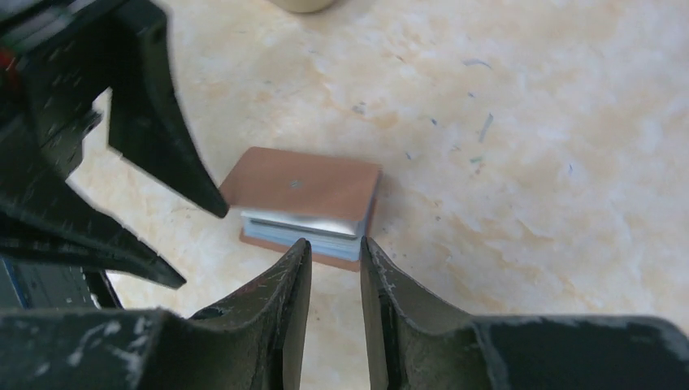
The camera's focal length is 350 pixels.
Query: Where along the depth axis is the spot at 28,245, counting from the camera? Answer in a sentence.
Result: Relative to the camera, the spot at 28,245 sits at a depth of 15.6 cm.
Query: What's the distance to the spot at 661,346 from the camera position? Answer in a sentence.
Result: In this image, the depth of the spot at 661,346 is roughly 3.2 cm.
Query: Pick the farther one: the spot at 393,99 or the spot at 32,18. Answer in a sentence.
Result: Comparing how far the spot at 393,99 and the spot at 32,18 are from the camera, the farther is the spot at 393,99.
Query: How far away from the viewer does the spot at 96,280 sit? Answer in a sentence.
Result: Seen from the camera, the spot at 96,280 lies at a depth of 31.1 cm.
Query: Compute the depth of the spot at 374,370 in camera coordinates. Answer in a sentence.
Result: The distance between the lens and the spot at 374,370 is 9.4 cm.
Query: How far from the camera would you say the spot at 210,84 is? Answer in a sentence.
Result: From where the picture was taken, the spot at 210,84 is about 32.3 cm away.
